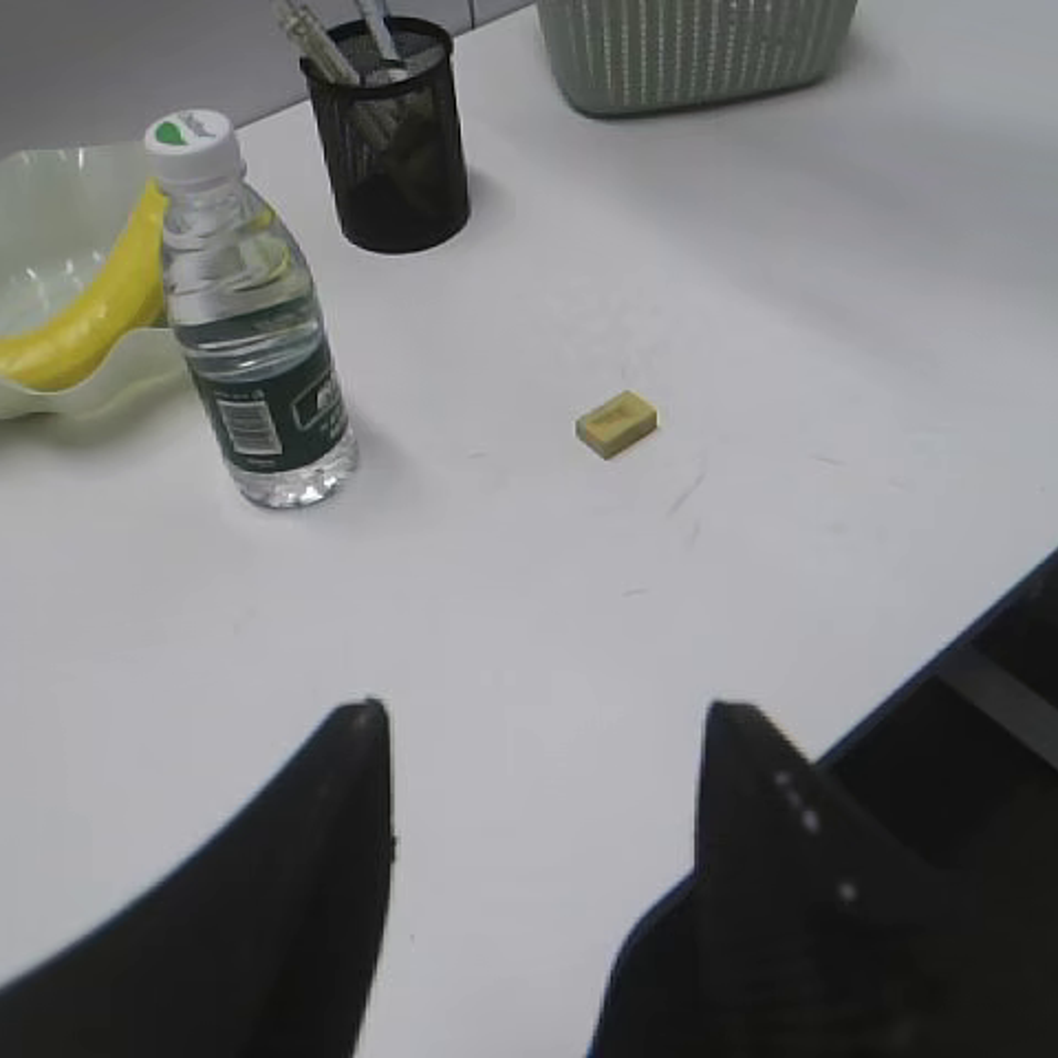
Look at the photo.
Operator: Need to know how long the bottle @ x=256, y=331 is before moving on. Report lengths in centimetres.
Robot: 17.0 centimetres
Operator: Between the bottle @ x=256, y=331 and the eraser @ x=613, y=419, which is further from where the shot was taken?
Robot: the eraser
Operator: Would you mind estimating how wide the bottle @ x=256, y=331 is? Report lengths in centimetres.
Robot: 5.8 centimetres
